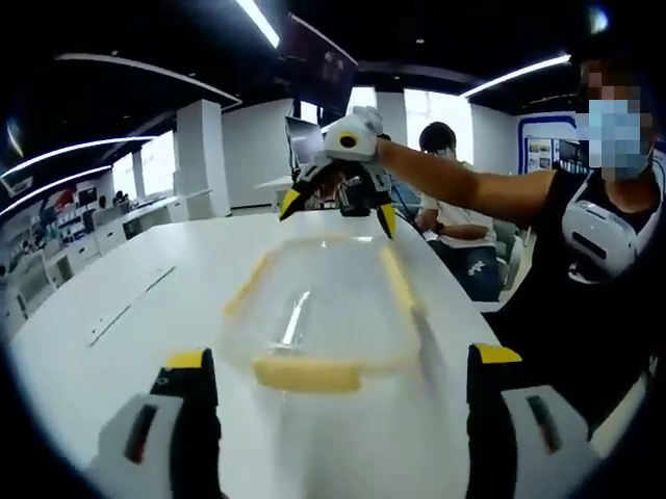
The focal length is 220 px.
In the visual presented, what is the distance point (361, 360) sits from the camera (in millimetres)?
196

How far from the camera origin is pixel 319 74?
0.75 m

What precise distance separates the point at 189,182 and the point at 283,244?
4.13m

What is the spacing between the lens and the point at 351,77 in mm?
948

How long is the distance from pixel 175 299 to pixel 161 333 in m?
0.09

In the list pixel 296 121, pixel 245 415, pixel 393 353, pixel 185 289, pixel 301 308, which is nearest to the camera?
pixel 245 415

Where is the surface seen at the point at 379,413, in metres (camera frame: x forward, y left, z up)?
(0.139, -0.033, -0.134)

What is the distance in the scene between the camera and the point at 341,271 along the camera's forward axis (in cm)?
36.6

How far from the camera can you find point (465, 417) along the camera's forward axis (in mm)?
117

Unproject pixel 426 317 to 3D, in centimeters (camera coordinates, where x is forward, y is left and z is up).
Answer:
(24.5, -10.7, -8.5)

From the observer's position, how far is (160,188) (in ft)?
12.57

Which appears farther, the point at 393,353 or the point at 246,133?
the point at 246,133

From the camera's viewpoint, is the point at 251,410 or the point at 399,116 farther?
the point at 399,116

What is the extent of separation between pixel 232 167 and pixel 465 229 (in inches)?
188.00

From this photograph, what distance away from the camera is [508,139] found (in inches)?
146.31

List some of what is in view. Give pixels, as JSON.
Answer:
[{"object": "white table", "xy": [125, 343]}, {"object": "person", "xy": [593, 260]}]

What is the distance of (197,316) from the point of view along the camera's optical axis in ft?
0.84

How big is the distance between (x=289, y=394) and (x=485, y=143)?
18.863 ft
